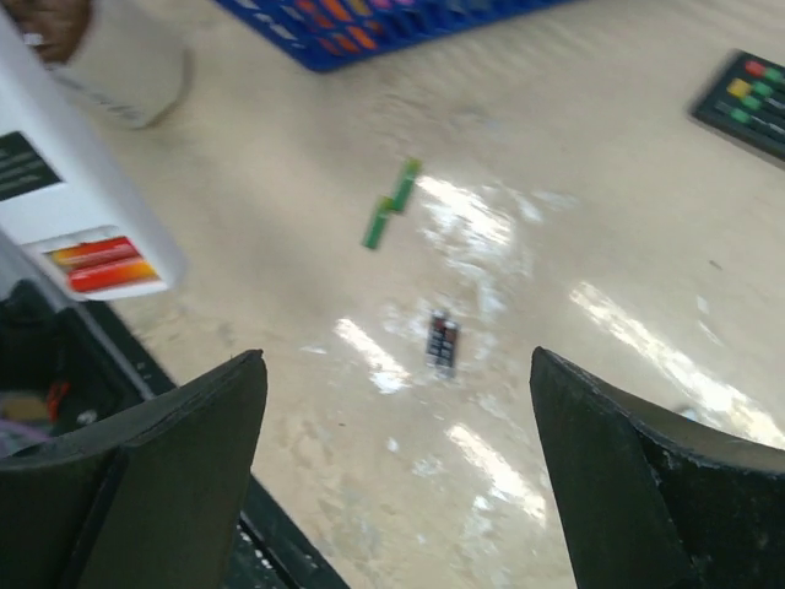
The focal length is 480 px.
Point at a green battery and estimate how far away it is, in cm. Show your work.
Position in the image: (383, 209)
Endpoints: (368, 248), (387, 198)
Size in the image = √((387 - 368)² + (248 - 198)²) = 53 px
Real size ≈ 4.3 cm
Distance from the camera = focal length · real size / size in the image = 480 · 4.3 / 53 = 38.9 cm
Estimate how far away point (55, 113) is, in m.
0.137
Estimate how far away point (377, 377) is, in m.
0.380
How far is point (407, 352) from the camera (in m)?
0.374
